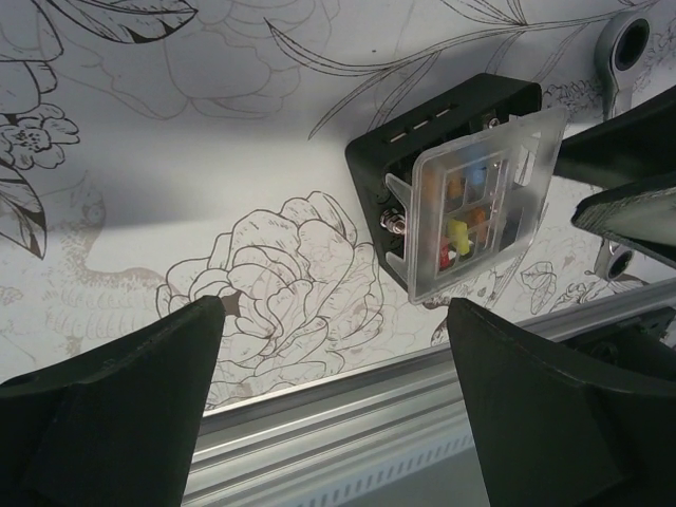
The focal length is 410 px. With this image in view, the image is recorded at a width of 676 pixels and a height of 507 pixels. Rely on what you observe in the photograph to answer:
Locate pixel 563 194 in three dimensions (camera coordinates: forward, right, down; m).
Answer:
(0.289, 0.158, -0.042)

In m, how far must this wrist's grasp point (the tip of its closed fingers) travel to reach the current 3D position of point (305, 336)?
0.10

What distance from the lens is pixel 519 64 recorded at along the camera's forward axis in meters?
0.21

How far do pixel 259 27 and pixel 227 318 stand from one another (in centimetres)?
13.2

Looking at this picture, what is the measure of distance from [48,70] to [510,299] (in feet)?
1.03

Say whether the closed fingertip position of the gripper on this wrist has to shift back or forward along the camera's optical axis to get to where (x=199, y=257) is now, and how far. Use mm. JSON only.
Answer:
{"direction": "forward", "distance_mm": 36}

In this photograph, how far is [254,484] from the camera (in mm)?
288

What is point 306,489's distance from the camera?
1.045ft

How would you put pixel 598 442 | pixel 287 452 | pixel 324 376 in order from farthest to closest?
pixel 287 452 > pixel 324 376 > pixel 598 442

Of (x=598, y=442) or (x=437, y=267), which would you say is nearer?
(x=598, y=442)

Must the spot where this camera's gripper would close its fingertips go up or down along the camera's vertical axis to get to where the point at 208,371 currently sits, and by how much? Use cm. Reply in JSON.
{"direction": "down", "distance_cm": 2.0}

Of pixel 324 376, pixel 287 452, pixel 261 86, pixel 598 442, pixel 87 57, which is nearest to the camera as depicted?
pixel 598 442

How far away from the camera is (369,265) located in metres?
0.24

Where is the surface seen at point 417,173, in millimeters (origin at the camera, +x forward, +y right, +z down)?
(161, 31, -32)

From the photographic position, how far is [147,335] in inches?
4.05

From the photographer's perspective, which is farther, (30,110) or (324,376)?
(324,376)

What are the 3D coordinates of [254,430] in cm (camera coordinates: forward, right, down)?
(26.3, -5.4, 11.2)

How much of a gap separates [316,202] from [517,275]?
0.19m

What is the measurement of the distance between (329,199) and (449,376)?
0.21 metres

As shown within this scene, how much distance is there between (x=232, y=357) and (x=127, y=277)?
7.5 centimetres

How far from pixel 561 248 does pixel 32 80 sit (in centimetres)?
33.7

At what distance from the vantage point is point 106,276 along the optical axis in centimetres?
17.0

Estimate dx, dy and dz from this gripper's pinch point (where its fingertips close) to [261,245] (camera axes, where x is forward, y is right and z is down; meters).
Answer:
(0.048, -0.031, -0.022)

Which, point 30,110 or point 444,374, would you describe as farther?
point 444,374

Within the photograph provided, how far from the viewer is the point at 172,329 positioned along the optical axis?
0.356 feet

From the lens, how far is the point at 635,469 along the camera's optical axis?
2.31 inches

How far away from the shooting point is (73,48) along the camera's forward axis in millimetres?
130
